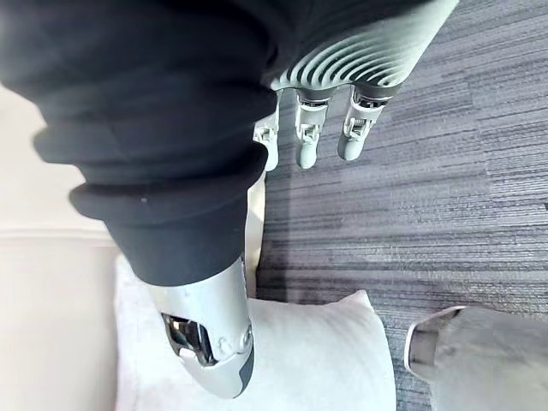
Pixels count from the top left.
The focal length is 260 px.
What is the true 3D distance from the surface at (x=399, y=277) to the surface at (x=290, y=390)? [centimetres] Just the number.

30.2

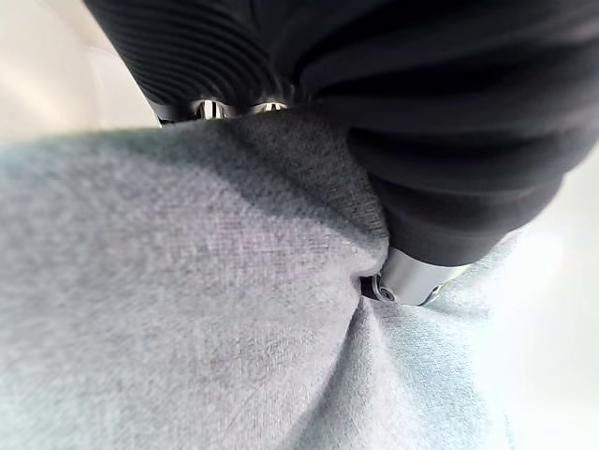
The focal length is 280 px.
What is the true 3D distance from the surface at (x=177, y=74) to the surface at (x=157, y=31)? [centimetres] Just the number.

1.8

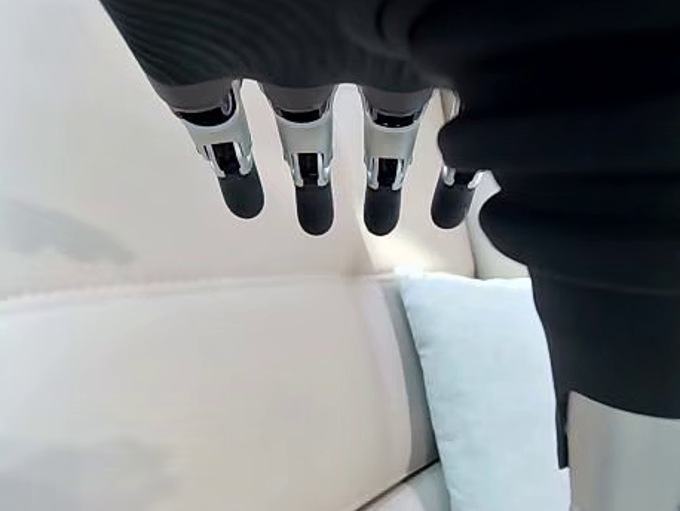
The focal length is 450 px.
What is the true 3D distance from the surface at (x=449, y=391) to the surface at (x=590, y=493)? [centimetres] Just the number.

38.9

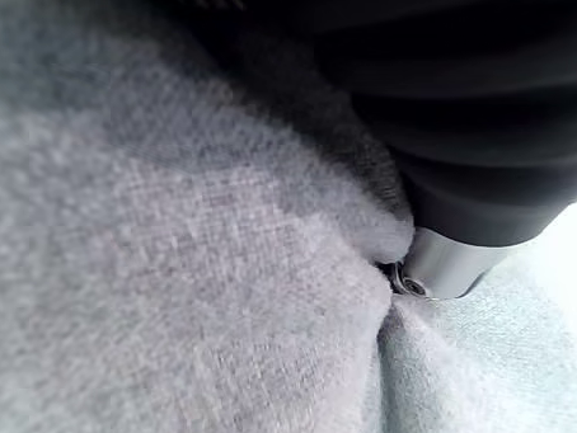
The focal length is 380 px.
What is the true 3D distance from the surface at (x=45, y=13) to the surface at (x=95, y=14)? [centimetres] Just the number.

1.0

